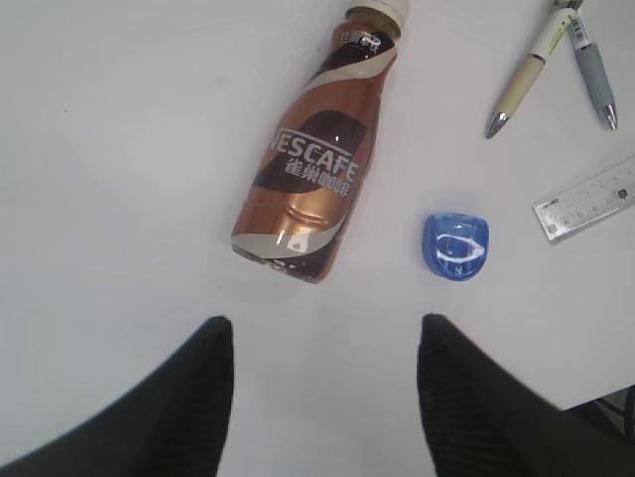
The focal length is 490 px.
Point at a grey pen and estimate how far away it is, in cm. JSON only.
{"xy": [587, 52], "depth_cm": 30.7}
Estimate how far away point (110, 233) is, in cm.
28.9
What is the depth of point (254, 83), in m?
0.296
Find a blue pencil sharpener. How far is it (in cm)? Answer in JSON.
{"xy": [454, 238], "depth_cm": 29.2}
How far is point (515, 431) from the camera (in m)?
0.071
